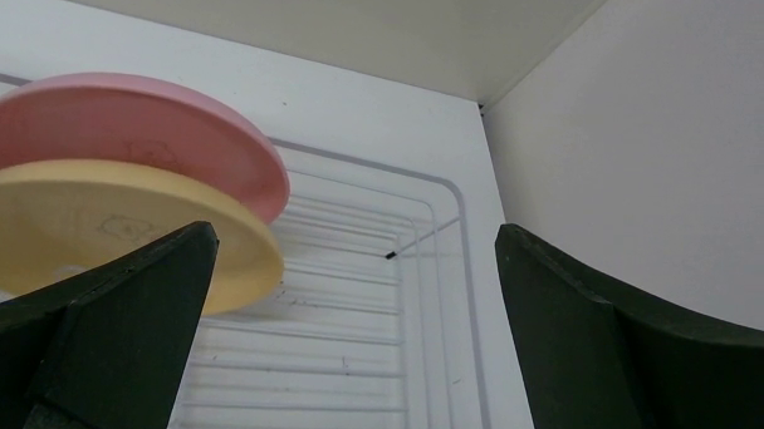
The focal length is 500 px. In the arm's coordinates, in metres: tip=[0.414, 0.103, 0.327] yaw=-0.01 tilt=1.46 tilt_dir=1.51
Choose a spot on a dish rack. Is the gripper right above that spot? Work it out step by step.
Dish rack: at (346, 374)
Spot straight below the gripper: (211, 389)
Offset right in the picture ≈ 0.115 m
Offset up in the picture ≈ 0.022 m
Picture right, in the arm's axes = (cos(yaw), sin(yaw)) = (cos(-0.01), sin(-0.01)) = (1.000, -0.010)
Picture up, in the arm's axes = (-sin(yaw), cos(yaw)) = (0.010, 1.000)
Move = offset right * picture right + offset up * picture up = 0.115 * (1.000, -0.010) + 0.022 * (0.010, 1.000) = (0.115, 0.021) m
Goal = tip + move = (0.414, 0.103) + (0.115, 0.021) = (0.529, 0.124) m
Length of the move = sqrt(0.115^2 + 0.021^2) = 0.117 m
Lined up (within 0.02 m)? 0.117 >= 0.02, so no
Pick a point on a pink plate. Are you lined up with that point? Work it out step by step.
Pink plate: at (145, 121)
Spot straight below the gripper: (211, 389)
Offset right in the picture ≈ -0.083 m
Offset up in the picture ≈ 0.119 m
Picture right, in the arm's axes = (cos(yaw), sin(yaw)) = (cos(-0.01), sin(-0.01)) = (1.000, -0.010)
Picture up, in the arm's axes = (-sin(yaw), cos(yaw)) = (0.010, 1.000)
Move = offset right * picture right + offset up * picture up = -0.083 * (1.000, -0.010) + 0.119 * (0.010, 1.000) = (-0.082, 0.120) m
Goal = tip + move = (0.414, 0.103) + (-0.082, 0.120) = (0.332, 0.223) m
Length of the move = sqrt((-0.082)^2 + 0.120^2) = 0.145 m
Lined up (within 0.02 m)? 0.145 >= 0.02, so no
